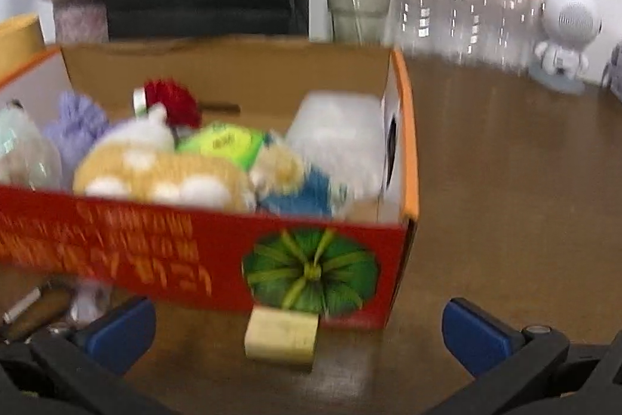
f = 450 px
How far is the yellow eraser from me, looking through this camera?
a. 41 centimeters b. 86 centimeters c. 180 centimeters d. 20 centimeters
d.
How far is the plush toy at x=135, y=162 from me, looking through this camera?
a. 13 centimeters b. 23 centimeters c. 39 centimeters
b.
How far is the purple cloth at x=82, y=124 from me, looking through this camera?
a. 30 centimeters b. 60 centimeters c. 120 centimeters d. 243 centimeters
a.
